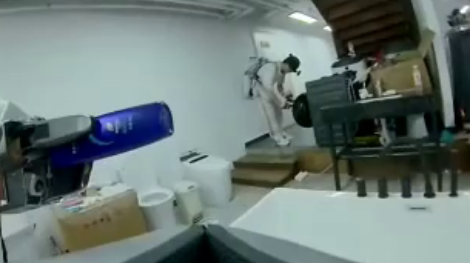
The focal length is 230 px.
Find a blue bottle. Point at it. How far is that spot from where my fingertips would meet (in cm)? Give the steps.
Where the fingertips would meet: at (191, 219), depth: about 10.7 cm
Blue bottle: at (127, 129), depth: about 27.2 cm
Forward = object depth - fingertip depth = 27.2 - 10.7 = 16.5 cm
Right of the fingertips: about -8.8 cm
Down from the fingertips: about -2.9 cm
Total distance = sqrt(forward^2 + right^2 + down^2) = sqrt(16.5^2 + (-8.8)^2 + (-2.9)^2) = 18.9 cm
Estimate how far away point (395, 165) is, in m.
2.063
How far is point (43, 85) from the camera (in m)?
1.983
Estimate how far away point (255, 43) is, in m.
4.309
